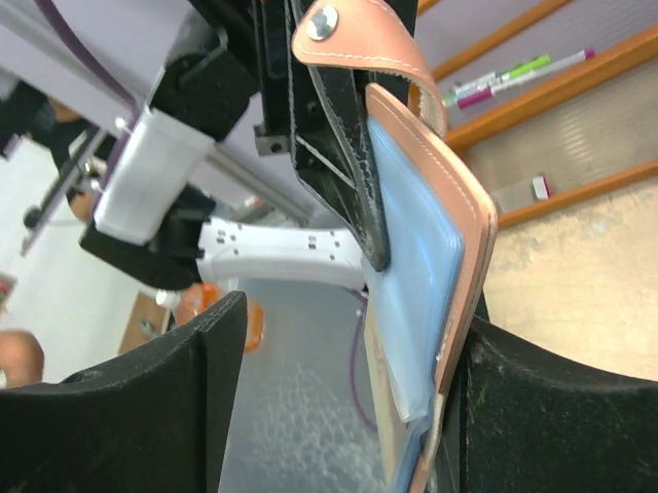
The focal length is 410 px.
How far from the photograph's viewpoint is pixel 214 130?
29.6 cm

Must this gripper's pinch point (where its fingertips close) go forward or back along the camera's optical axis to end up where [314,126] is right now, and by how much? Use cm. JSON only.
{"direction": "forward", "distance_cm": 4.0}

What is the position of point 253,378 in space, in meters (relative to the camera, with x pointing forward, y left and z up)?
(0.752, 0.154, -0.237)

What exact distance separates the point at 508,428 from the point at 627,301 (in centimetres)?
43.7

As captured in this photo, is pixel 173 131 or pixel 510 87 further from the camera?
pixel 510 87

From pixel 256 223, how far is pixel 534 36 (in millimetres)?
733

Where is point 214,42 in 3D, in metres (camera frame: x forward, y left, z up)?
(0.255, 0.078, 0.134)

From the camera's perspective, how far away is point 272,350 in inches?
29.44

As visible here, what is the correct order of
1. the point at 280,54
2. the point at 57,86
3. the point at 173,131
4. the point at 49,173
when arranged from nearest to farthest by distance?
1. the point at 280,54
2. the point at 173,131
3. the point at 57,86
4. the point at 49,173

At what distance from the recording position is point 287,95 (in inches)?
7.78

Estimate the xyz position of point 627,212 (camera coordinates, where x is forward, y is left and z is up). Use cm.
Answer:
(45.3, -33.1, 4.5)

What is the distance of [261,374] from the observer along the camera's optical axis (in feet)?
2.43

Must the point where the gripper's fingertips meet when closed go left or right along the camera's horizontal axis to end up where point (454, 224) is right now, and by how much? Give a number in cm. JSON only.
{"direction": "right", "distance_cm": 2.9}

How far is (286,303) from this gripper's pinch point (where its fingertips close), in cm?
64.7

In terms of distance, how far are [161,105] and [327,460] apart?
0.50m

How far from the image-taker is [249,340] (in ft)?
2.48

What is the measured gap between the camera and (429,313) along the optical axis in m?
0.11

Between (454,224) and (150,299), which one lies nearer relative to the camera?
(454,224)

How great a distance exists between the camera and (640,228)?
43.7 cm

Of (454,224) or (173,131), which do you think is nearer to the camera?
(454,224)

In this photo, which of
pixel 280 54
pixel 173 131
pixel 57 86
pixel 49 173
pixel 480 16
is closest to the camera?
pixel 280 54

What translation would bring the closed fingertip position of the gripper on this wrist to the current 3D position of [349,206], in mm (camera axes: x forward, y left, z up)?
(32, -7, 36)

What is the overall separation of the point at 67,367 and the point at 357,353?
2317 mm

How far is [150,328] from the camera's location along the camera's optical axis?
8.630 ft

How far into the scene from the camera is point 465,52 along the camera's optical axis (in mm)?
513

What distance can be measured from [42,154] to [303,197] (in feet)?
7.67

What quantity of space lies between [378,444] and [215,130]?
1.433 feet
